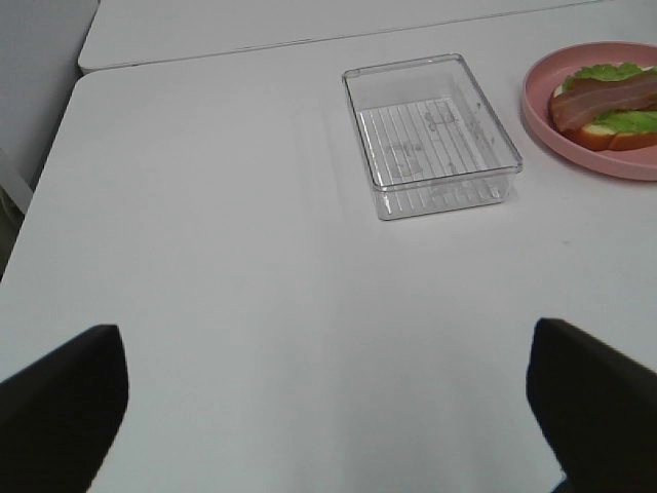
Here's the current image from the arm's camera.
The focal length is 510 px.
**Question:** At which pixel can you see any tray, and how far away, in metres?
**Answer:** 431,134, 0.55m

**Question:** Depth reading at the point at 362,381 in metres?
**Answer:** 0.37

